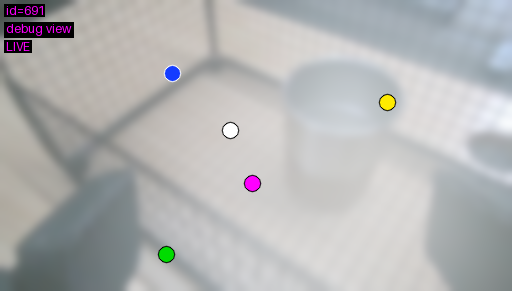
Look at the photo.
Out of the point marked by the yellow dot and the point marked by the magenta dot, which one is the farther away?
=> point marked by the magenta dot
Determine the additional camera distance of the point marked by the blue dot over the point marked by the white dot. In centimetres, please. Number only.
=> 6.3
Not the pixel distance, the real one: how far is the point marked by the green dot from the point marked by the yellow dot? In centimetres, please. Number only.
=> 19.0
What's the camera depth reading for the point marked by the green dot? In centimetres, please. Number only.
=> 27.1
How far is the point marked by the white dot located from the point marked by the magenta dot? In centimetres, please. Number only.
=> 6.6
